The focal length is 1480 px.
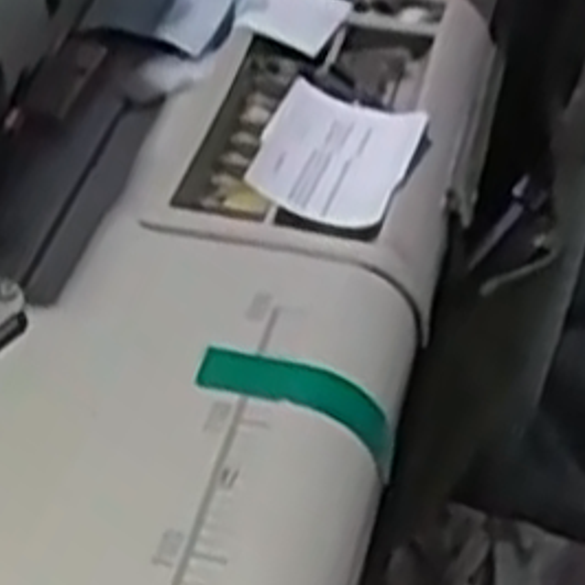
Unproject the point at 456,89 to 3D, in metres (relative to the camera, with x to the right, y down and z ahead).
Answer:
(0.060, -0.074, 0.543)

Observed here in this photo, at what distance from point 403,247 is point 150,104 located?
0.370 ft

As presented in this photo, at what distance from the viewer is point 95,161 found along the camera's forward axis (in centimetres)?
50.4

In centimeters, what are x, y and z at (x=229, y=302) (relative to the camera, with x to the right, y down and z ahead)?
(-1.9, 0.3, 44.5)

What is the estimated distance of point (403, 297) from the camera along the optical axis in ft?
1.520

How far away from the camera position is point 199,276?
44.8 centimetres

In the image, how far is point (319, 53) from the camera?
21.77 inches

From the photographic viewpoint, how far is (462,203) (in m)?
0.515

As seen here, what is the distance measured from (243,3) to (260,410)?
0.687 feet

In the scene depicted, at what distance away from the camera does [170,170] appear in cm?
49.1

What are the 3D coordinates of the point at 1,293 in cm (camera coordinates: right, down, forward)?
(-8.4, 0.0, 42.8)

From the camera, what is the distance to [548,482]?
0.848 m

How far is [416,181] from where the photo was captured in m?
0.496

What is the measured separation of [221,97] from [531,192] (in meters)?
0.125

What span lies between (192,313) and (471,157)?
0.471 ft

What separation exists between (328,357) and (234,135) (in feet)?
0.398

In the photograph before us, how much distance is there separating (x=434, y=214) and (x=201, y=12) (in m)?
0.124

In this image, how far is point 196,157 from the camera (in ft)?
1.687
